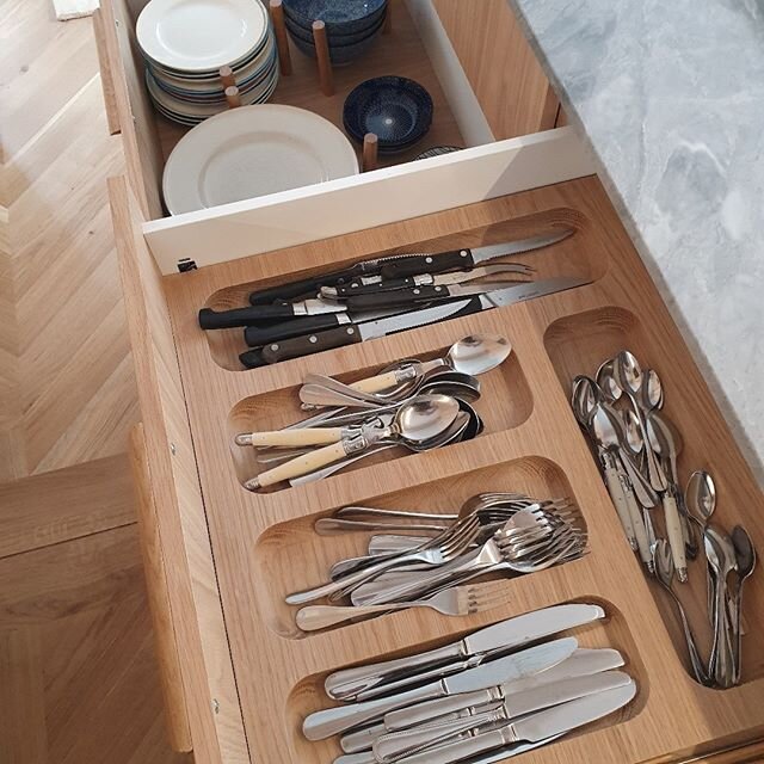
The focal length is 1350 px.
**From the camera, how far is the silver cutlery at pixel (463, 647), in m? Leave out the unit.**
1.110

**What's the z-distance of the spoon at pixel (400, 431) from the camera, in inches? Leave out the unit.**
47.3

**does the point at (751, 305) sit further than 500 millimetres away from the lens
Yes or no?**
yes

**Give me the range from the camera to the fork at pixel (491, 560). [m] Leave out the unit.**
1.147

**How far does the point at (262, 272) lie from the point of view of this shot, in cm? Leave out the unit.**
128.0

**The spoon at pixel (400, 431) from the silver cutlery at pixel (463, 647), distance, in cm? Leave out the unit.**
20.2

